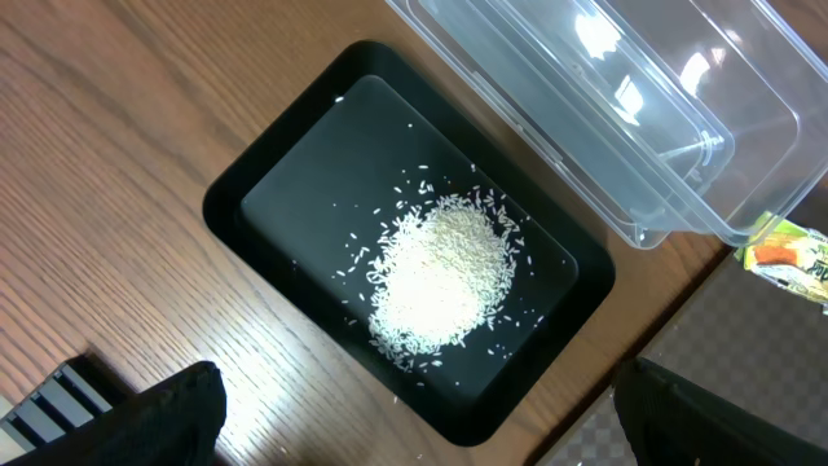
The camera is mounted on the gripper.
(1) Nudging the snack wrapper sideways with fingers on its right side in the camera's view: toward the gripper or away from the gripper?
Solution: toward the gripper
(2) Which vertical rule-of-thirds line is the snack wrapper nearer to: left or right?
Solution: right
